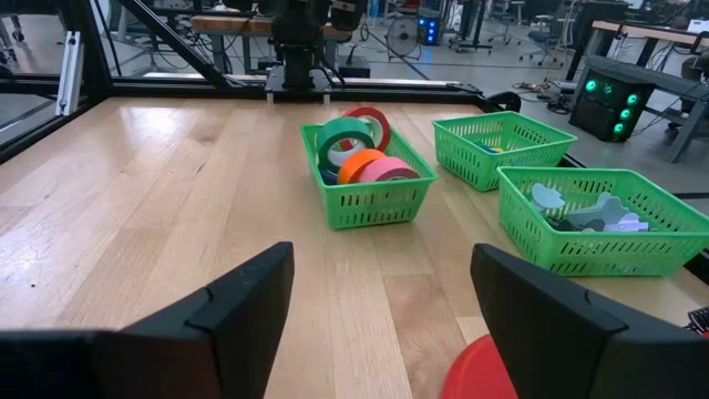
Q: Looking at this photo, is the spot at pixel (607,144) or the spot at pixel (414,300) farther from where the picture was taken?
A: The spot at pixel (607,144).
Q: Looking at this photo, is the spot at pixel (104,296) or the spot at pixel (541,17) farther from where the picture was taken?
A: The spot at pixel (541,17).
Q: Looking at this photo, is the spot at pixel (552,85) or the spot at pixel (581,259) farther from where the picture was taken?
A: The spot at pixel (552,85).
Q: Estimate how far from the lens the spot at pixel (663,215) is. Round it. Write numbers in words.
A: Thirty-four centimetres.
